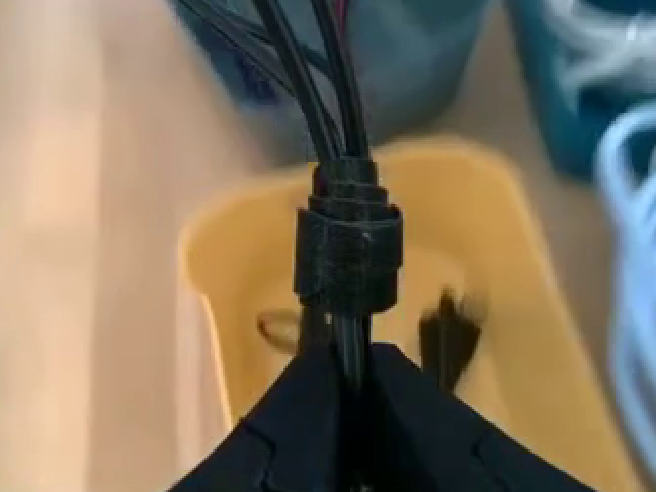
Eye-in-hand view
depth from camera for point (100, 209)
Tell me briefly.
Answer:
Point (100, 209) has a depth from the camera of 14.9 inches.
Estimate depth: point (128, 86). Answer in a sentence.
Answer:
The distance between the camera and point (128, 86) comes out to 16.4 inches.
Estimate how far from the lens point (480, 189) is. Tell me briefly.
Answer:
Point (480, 189) sits 11.4 inches from the camera.
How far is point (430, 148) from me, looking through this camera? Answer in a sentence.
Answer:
Seen from the camera, point (430, 148) lies at a depth of 11.3 inches.
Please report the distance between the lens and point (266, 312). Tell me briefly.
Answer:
The distance between the lens and point (266, 312) is 13.0 inches.
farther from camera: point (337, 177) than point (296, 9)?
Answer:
no
